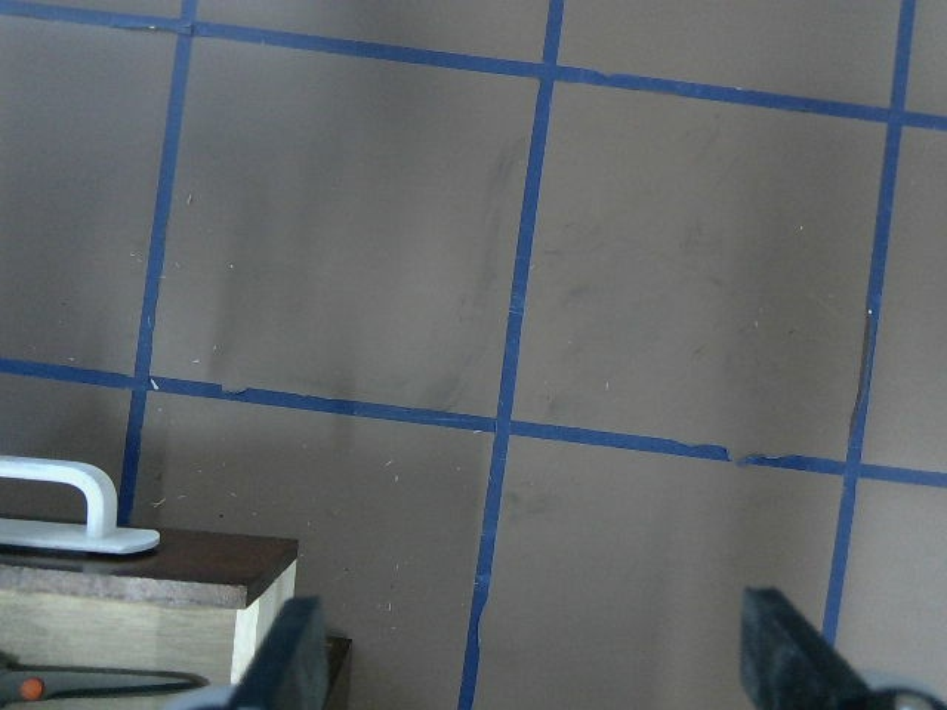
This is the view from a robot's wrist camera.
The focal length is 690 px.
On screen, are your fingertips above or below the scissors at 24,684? above
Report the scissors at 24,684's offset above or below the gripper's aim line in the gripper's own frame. down: 12.0 centimetres
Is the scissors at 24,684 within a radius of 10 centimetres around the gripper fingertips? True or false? false
